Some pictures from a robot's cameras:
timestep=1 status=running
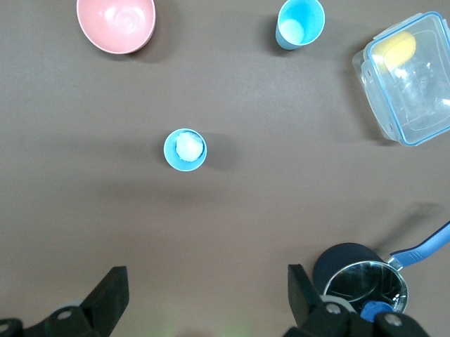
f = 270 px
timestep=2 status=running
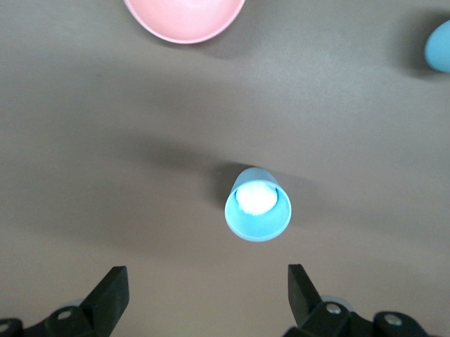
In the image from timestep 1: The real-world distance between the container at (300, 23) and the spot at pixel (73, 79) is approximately 45.5 cm.
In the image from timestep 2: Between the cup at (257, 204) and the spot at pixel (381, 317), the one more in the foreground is the spot at pixel (381, 317).
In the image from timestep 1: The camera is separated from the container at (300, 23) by 50.7 cm.
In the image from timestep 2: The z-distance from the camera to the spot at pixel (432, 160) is 36.4 cm.
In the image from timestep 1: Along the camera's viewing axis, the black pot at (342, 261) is 54.8 cm out.
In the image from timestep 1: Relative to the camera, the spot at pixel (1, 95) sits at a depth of 54.3 cm.
